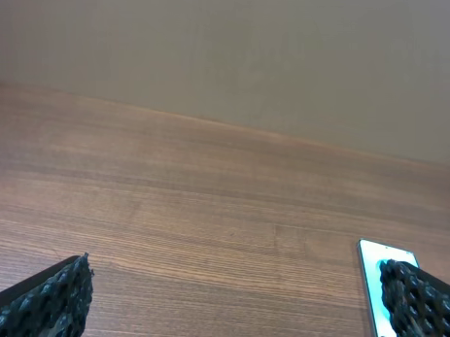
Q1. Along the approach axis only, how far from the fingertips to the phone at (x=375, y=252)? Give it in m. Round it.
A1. 0.22

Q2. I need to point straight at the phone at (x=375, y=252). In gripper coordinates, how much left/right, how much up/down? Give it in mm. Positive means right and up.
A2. (+157, -188)

